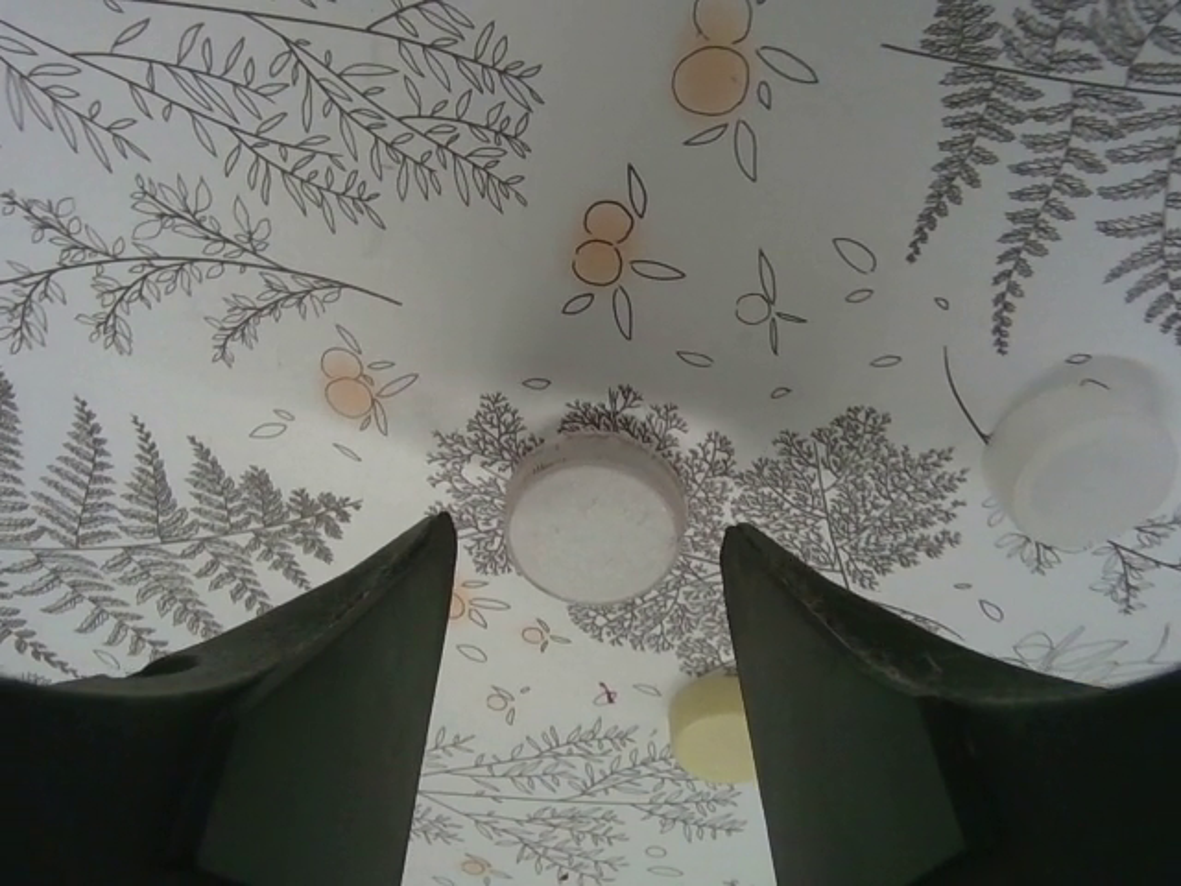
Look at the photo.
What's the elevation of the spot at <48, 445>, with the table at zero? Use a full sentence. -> Relative to the table, the height of the spot at <48, 445> is 0.0cm.
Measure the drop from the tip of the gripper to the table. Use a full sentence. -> To bring its tips level with the table, the hand must descend 1.7cm.
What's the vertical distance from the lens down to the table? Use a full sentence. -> The camera is 13.7cm above the table.
